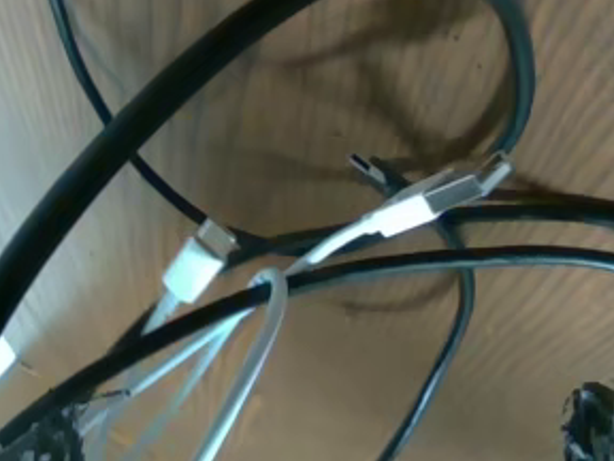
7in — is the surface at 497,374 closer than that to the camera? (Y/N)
N
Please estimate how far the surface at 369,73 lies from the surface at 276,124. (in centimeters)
The distance is about 4.7cm.
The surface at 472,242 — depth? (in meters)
It's about 0.206m away.
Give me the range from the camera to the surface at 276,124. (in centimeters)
That's 21.5cm.
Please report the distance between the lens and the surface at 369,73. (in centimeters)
Its depth is about 17.7cm.
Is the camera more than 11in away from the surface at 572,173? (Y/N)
N
